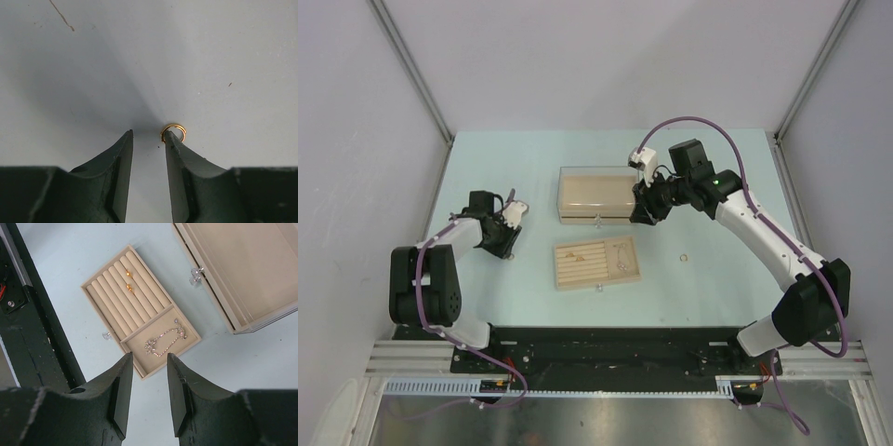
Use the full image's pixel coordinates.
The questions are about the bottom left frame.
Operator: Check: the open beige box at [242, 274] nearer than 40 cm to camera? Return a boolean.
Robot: true
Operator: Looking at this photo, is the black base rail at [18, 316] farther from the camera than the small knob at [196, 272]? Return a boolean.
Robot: true
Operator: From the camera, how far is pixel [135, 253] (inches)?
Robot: The camera is 13.7 in from pixel [135, 253].
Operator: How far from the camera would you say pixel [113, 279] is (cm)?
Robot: I'd say 36.7 cm.
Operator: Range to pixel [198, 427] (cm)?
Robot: I'd say 6.1 cm.
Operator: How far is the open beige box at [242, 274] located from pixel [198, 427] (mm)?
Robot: roughly 291 mm
